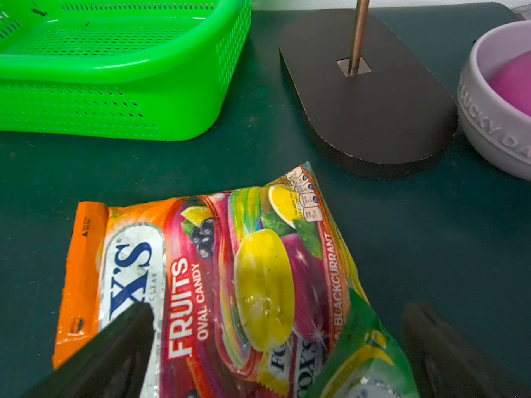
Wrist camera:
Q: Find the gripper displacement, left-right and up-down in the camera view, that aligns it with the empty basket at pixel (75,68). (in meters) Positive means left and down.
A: (0.127, -0.069)
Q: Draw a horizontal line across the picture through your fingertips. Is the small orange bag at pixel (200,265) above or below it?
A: above
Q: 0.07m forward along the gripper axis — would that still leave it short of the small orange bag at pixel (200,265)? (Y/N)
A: N
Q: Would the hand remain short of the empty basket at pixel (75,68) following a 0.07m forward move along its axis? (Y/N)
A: Y
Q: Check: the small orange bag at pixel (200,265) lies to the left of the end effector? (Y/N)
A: Y
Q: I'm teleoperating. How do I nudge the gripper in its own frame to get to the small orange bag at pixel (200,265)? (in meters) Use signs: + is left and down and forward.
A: (0.043, 0.021, 0.047)
